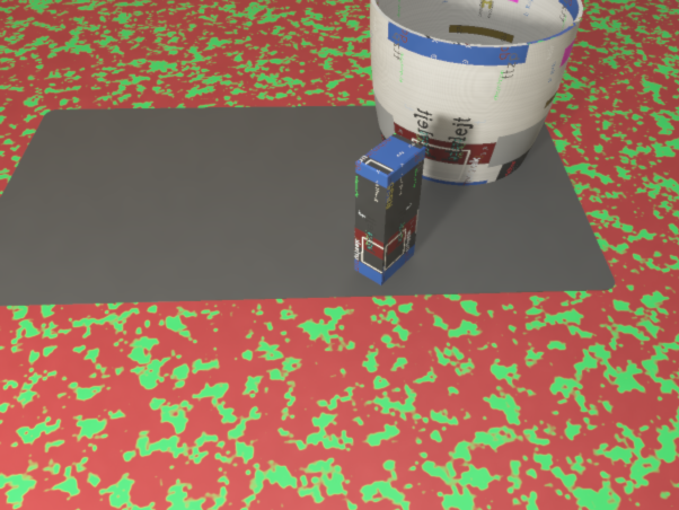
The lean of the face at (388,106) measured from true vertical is 7°.
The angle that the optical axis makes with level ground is 45°.
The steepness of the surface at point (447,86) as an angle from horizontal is 88°.
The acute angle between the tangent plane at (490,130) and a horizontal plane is 84°.
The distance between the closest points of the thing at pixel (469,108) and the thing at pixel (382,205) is 6.2 cm.
